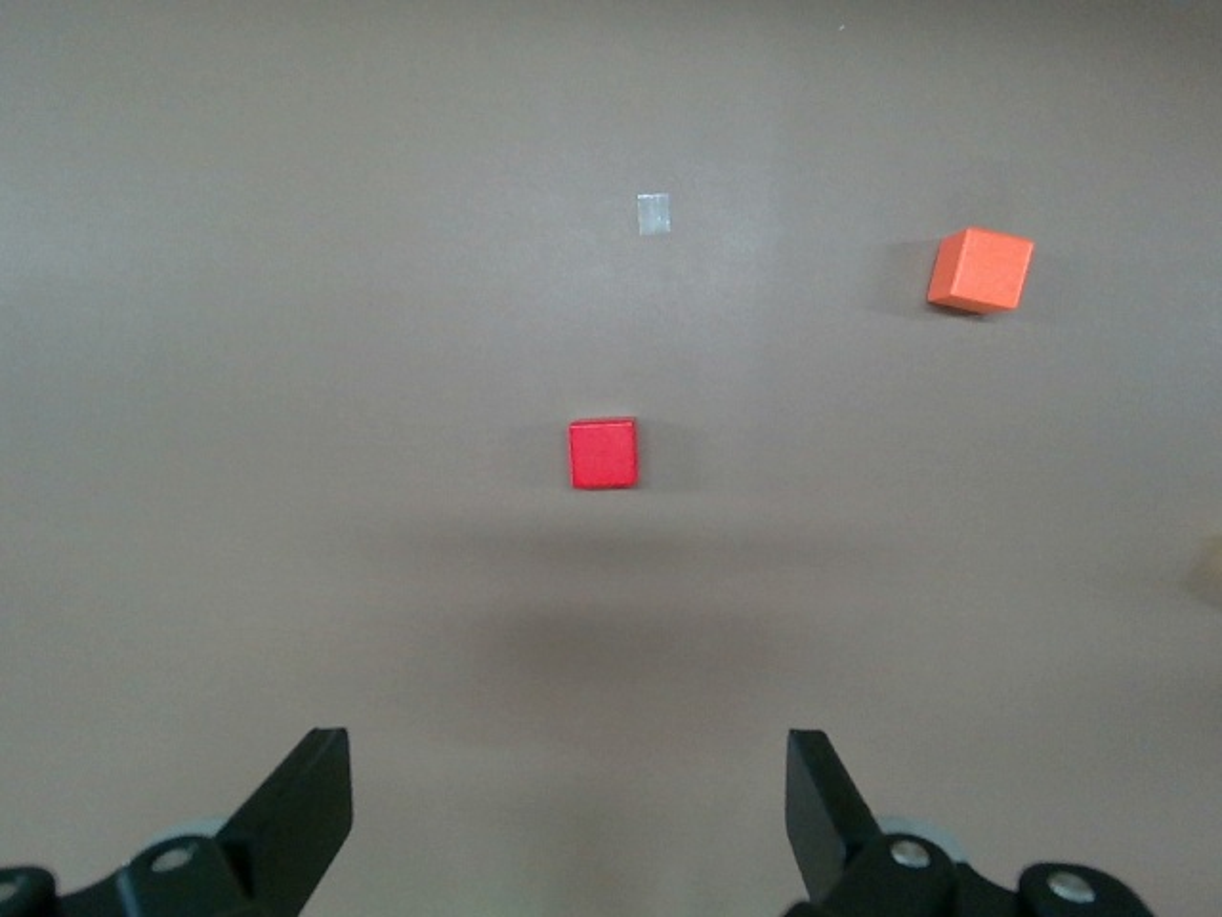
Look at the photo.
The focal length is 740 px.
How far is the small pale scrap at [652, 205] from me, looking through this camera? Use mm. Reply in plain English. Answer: The z-distance from the camera to the small pale scrap at [652, 205] is 564 millimeters.
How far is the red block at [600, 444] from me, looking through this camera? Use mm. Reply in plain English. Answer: The z-distance from the camera to the red block at [600, 444] is 546 millimeters.
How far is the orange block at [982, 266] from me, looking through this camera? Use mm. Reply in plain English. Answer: The z-distance from the camera to the orange block at [982, 266] is 522 millimeters.
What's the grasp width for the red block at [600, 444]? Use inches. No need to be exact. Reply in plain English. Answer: From the image, the width of the red block at [600, 444] is estimated at 2 inches.
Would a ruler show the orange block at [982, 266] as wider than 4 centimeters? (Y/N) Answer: Y
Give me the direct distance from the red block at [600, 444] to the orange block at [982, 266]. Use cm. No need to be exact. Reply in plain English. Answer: Going straight from the red block at [600, 444] to the orange block at [982, 266] covers 30 centimeters.
